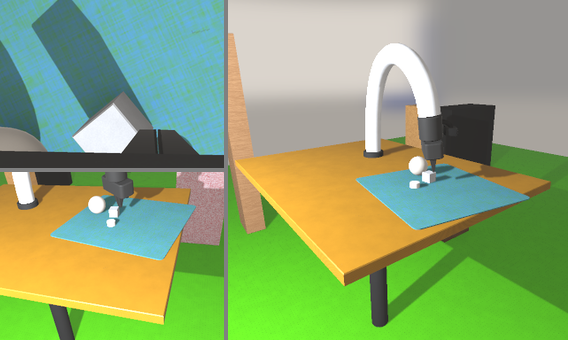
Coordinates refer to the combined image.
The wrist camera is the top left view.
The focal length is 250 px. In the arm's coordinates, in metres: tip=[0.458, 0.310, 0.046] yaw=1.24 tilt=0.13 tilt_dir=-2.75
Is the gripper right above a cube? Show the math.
Cube: at (112, 127)
Where the gripper would land: (159, 109)
Error right in the picture ≈ -0.025 m
Error up in the picture ≈ -0.001 m
Picture right, in the arm's axes = (cos(yaw), sin(yaw)) = (cos(1.24), sin(1.24)) = (0.325, 0.946)
Picture up, in the arm's axes = (-sin(yaw), cos(yaw)) = (-0.946, 0.325)
Move = error right × picture right + error up × picture up = -0.025 × (0.325, 0.946) + (-0.001) × (-0.946, 0.325) = (-0.007, -0.024) m
Goal = tip + move = (0.458, 0.310) + (-0.007, -0.024) = (0.451, 0.286) m
Distance to move = √((-0.007)² + (-0.024)²) = 0.025 m
Lined up (within 0.02 m)? 0.025 ≥ 0.02, so no
